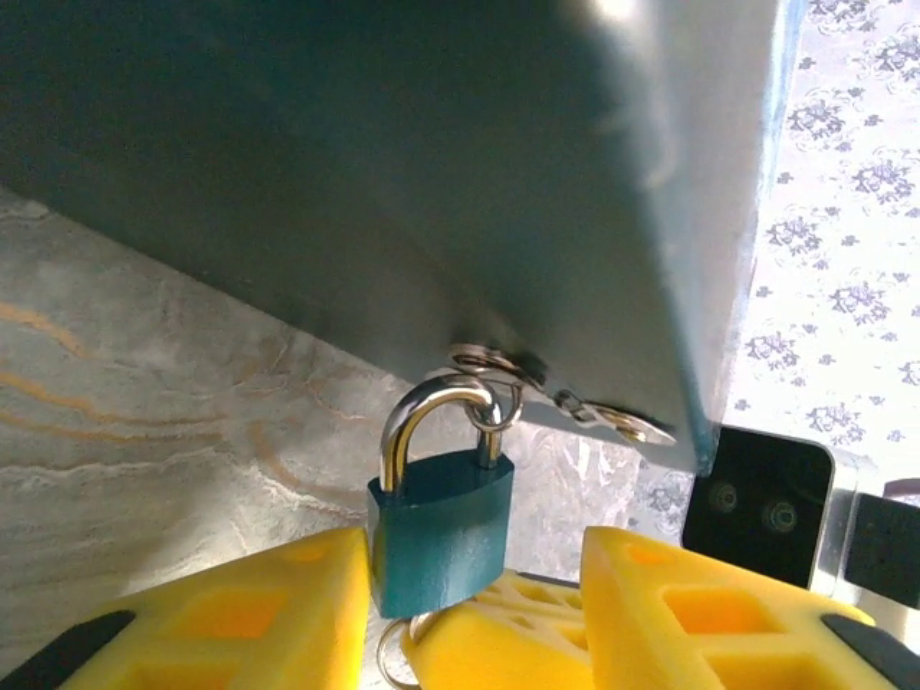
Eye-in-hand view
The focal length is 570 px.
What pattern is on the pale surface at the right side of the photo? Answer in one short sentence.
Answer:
It has a pattern of small grey-purple flowers.
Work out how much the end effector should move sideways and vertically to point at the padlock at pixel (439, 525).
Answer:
0.6 cm to the left, 0.8 cm up
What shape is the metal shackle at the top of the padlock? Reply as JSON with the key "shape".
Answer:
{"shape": "U-shaped"}
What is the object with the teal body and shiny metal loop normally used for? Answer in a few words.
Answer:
Locking things shut
